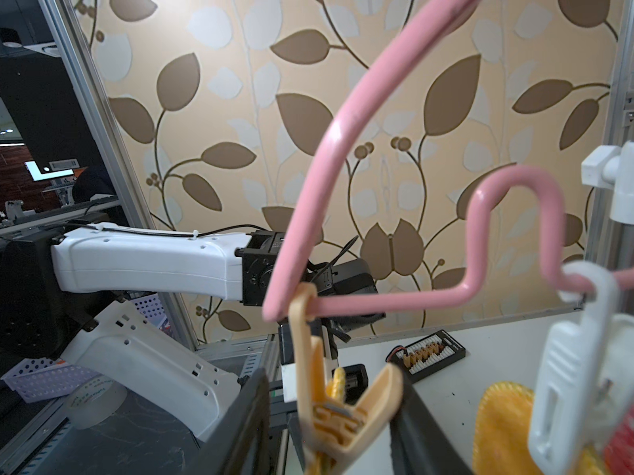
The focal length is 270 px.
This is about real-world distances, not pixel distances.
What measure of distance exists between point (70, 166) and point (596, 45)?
3.817 feet

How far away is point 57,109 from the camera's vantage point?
0.611 meters

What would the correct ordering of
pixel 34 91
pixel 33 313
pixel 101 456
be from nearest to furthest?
pixel 33 313 < pixel 101 456 < pixel 34 91

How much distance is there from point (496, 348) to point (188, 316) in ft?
2.429

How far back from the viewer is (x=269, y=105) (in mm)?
546

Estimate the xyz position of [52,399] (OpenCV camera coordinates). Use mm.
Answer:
(-645, 369, 680)

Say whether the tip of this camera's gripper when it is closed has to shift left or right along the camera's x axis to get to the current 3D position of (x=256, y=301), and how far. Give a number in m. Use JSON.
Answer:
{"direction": "left", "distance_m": 0.069}

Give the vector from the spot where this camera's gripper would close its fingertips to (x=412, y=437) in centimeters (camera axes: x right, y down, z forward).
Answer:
(2.2, 0.0, -2.5)

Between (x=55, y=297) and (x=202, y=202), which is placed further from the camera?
(x=202, y=202)

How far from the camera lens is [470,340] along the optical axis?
1.902 feet

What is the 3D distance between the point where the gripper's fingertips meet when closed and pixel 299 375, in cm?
1.5

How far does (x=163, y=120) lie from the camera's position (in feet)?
1.863

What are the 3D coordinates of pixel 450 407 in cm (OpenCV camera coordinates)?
(23.2, 27.5, 45.9)

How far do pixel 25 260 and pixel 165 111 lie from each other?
0.395 m

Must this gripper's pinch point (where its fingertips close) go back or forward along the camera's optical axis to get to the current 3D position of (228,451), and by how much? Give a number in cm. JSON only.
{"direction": "back", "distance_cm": 3.1}

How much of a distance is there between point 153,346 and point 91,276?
10.8 centimetres

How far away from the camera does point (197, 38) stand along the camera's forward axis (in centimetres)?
51.5

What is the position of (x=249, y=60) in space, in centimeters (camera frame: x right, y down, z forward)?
(-13.1, -32.5, 52.2)

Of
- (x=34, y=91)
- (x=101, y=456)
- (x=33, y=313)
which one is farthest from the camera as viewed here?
(x=34, y=91)

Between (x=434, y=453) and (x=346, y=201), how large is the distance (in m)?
0.556

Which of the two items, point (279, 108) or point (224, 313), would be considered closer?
point (279, 108)

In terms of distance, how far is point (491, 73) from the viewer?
1.666ft

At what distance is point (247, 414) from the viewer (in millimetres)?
75

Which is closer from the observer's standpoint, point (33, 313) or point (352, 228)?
point (33, 313)

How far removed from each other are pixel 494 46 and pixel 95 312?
0.756 metres

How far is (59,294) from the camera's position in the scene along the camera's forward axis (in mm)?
295

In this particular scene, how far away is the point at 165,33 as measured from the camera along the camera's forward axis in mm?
515
